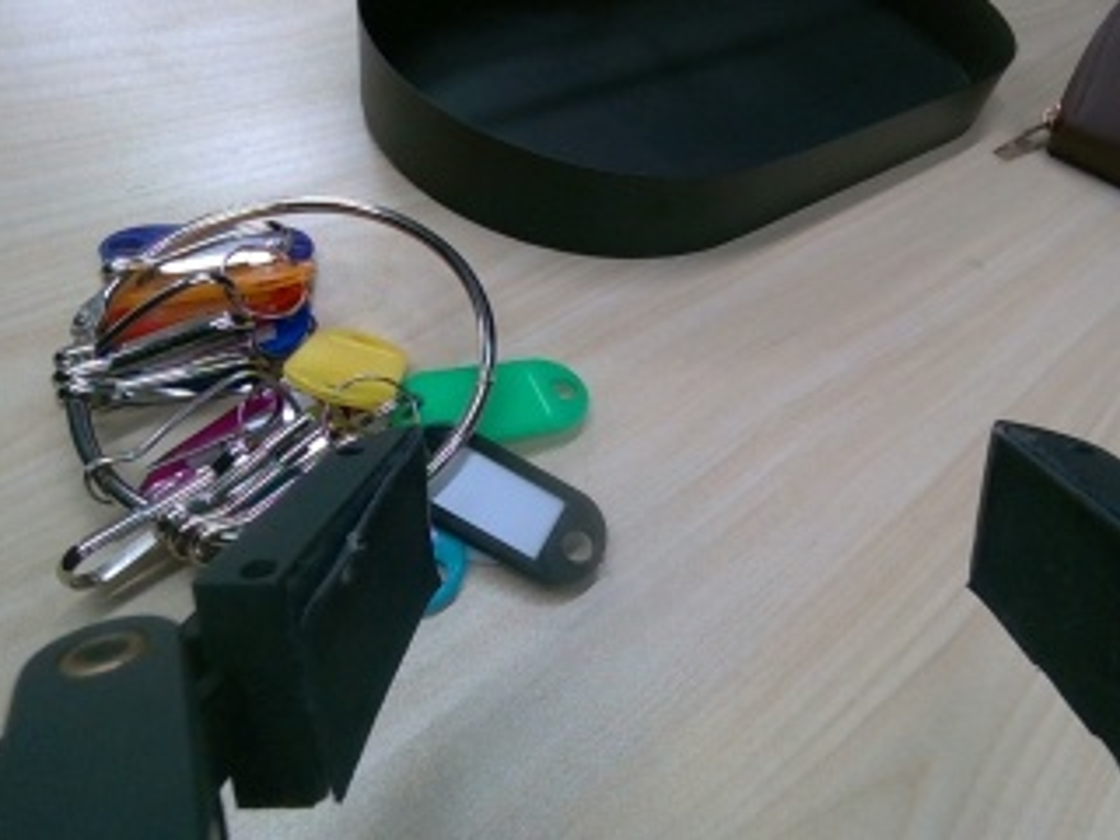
Question: How wide should I open the fingers to get around the yellow tag located at (348, 365) (m)? Return JSON.
Answer: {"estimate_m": 0.023}

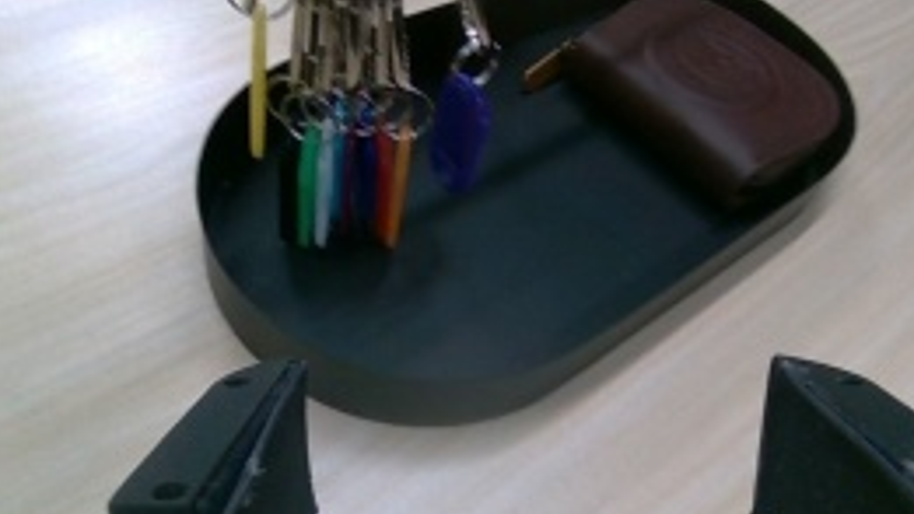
Question: How wide should I open the fingers to get around the brown leather pouch located at (677, 68) (m)? Return JSON.
Answer: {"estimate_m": 0.102}

